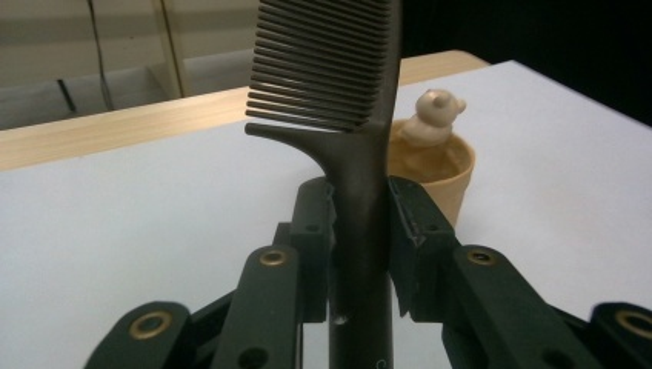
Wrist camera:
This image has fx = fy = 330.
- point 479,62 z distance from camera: 0.572 metres
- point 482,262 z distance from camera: 0.066 metres
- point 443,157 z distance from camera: 0.232 metres
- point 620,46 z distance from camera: 0.702 metres
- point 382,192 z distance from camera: 0.091 metres
